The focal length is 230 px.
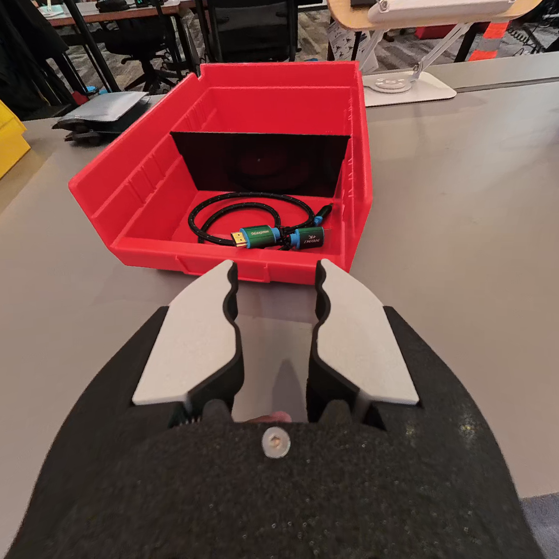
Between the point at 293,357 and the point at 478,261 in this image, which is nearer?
the point at 293,357

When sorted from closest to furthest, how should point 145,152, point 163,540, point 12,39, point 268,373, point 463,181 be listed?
1. point 163,540
2. point 268,373
3. point 145,152
4. point 463,181
5. point 12,39

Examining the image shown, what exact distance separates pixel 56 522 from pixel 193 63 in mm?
2767

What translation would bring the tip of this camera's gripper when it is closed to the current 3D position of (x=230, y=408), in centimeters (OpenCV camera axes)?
(-3.4, 10.1, 2.3)

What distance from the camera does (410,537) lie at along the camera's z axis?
0.124 ft

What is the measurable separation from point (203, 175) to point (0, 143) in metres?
0.410

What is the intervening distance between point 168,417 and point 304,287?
0.182 m

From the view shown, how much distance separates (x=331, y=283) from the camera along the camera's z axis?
0.343 ft

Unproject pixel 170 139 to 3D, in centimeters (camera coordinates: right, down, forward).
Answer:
(-12.1, -15.5, 25.9)

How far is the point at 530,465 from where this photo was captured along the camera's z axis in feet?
0.477

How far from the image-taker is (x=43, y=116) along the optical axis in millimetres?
726

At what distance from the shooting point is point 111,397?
6.1 centimetres

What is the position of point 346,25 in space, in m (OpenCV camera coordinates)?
(0.102, -0.385, 0.355)

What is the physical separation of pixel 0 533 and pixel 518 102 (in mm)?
832

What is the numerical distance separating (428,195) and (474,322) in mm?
176

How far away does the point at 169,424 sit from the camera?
0.183 feet

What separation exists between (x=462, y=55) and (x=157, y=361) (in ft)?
11.138

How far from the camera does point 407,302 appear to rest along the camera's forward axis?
0.215 meters

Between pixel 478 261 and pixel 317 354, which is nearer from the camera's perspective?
pixel 317 354

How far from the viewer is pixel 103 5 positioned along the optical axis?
151.0 cm

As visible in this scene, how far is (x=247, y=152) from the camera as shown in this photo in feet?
0.872

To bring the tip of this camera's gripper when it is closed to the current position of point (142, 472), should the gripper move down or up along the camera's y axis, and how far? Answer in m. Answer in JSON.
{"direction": "down", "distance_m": 0.047}

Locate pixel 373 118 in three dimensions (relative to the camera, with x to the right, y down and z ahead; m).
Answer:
(0.173, -0.296, 0.430)

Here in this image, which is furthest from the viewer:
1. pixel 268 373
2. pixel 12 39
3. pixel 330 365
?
pixel 12 39

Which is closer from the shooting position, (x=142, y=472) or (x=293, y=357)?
(x=142, y=472)

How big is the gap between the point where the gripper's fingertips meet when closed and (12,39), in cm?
124.5

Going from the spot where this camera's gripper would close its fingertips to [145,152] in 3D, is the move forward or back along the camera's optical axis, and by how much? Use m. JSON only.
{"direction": "forward", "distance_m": 0.087}
